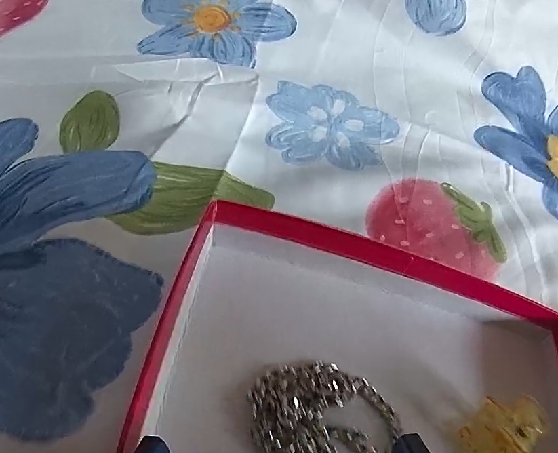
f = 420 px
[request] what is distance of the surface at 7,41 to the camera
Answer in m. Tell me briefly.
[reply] The distance between the lens and the surface at 7,41 is 0.339 metres.
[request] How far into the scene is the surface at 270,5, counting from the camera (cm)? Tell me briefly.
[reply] The surface at 270,5 sits 38.0 centimetres from the camera.
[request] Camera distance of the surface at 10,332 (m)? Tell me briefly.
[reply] The surface at 10,332 sits 0.157 metres from the camera.
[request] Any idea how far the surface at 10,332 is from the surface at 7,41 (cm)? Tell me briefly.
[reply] The distance separating the surface at 10,332 and the surface at 7,41 is roughly 34.8 centimetres.
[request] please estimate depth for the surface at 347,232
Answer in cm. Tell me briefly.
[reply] Seen from the camera, the surface at 347,232 lies at a depth of 19.6 centimetres.
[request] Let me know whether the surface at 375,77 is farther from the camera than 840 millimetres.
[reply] No.
